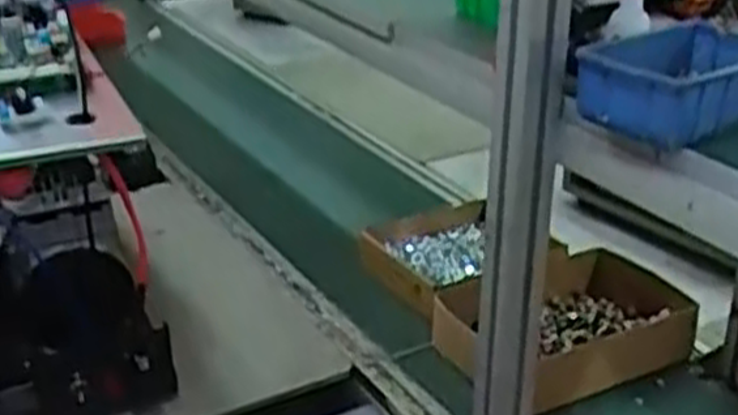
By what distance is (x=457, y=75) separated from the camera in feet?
3.70

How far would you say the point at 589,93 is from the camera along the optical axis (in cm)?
76.2

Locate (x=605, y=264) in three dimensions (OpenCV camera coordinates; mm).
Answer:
(307, 74, 1327)

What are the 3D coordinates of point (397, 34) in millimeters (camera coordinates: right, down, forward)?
(31, -185, 1089)

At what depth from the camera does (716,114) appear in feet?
2.41

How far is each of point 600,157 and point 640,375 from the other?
0.43m

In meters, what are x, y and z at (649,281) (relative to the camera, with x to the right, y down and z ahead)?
(0.364, 0.096, 1.323)

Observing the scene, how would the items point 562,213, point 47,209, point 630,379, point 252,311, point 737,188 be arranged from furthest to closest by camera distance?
point 562,213 > point 252,311 > point 630,379 > point 47,209 > point 737,188

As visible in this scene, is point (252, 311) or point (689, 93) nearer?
point (689, 93)

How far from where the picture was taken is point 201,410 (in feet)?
3.67

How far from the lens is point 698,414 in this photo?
113.3 centimetres

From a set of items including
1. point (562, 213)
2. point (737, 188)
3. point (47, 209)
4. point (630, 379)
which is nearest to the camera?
point (737, 188)

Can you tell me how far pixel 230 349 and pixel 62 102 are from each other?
34.0 centimetres

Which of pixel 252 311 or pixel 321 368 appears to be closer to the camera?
pixel 321 368

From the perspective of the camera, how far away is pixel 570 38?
84.4cm

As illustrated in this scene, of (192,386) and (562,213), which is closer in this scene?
(192,386)

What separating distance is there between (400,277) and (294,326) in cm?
15.3

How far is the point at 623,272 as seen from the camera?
52.19 inches

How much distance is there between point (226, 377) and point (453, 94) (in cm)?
41.0

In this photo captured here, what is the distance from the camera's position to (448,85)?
1.13 meters

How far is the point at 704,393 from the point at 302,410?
1.486 ft

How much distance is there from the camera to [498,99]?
858 millimetres

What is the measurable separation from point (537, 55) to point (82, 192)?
0.51 meters
